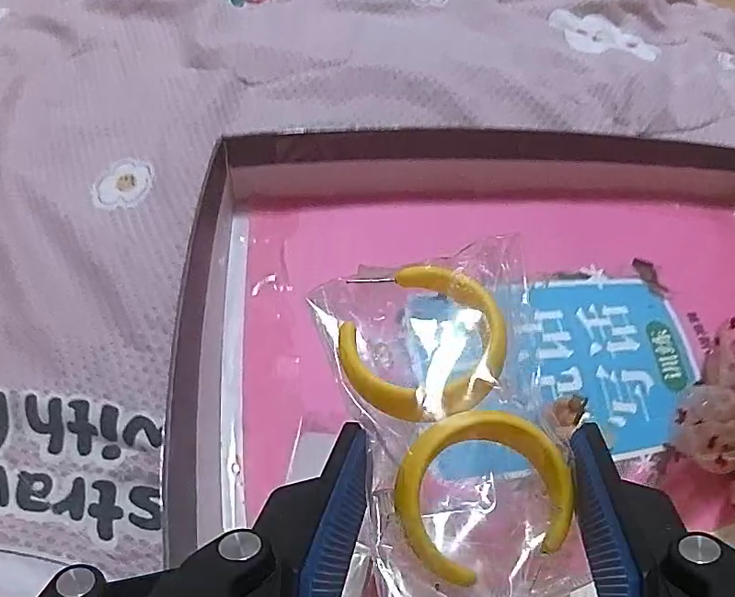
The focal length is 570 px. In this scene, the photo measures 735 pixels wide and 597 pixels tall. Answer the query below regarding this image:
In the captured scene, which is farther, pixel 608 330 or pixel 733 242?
pixel 733 242

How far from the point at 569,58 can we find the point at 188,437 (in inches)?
13.54

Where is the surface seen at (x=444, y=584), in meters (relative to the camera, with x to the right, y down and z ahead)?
(0.014, 0.057, 0.102)

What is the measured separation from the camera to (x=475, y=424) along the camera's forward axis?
10.6cm

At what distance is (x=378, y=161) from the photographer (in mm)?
258

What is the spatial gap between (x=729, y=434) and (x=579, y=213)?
14.2 centimetres

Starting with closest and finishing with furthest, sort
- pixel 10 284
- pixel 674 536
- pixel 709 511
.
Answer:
pixel 674 536 < pixel 709 511 < pixel 10 284

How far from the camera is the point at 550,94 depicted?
1.055 feet

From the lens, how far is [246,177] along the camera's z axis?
255 mm

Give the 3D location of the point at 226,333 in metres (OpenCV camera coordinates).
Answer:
(-0.057, 0.014, 0.224)

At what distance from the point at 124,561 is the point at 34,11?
1.491ft

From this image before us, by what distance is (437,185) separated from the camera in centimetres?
26.9

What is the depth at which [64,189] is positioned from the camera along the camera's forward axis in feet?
0.858

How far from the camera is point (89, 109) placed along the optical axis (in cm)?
30.2

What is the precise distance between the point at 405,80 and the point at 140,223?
0.561 feet

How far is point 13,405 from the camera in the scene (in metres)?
0.193

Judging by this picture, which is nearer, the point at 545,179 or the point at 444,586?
the point at 444,586

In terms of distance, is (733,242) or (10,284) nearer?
(10,284)

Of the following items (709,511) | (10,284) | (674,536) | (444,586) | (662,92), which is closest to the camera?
(674,536)

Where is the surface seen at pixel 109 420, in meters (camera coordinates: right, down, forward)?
(-0.098, 0.044, 0.193)

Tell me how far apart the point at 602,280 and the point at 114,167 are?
25.1cm

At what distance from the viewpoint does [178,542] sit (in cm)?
14.5

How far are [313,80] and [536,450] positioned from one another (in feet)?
0.885
